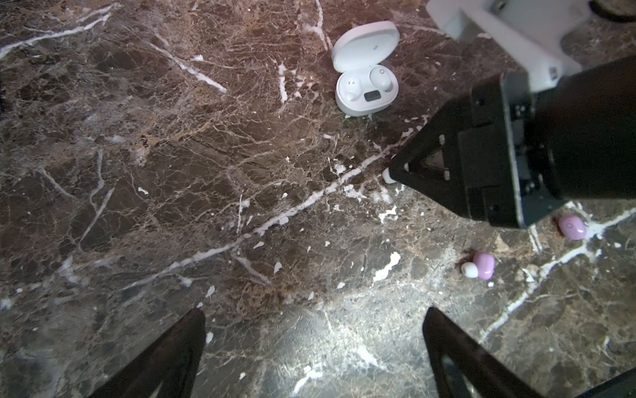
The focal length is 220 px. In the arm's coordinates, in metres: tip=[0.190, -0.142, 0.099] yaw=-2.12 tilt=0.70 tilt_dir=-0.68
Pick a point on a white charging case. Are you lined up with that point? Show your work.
White charging case: at (363, 47)
Where the gripper would land, going straight down: (297, 285)
Error right in the picture ≈ 0.054 m
Error up in the picture ≈ 0.181 m
Picture right, in the arm's axes = (cos(yaw), sin(yaw)) = (cos(-2.12), sin(-2.12)) = (-0.522, -0.853)
Picture up, in the arm's axes = (-sin(yaw), cos(yaw)) = (0.853, -0.522)
Move = error right × picture right + error up × picture up = 0.054 × (-0.522, -0.853) + 0.181 × (0.853, -0.522) = (0.126, -0.141) m
Goal = tip + move = (0.190, -0.142) + (0.126, -0.141) = (0.316, -0.283) m
Length of the move = √(0.126² + (-0.141)²) = 0.189 m
Lined up (within 0.02 m)? 0.189 ≥ 0.02, so no
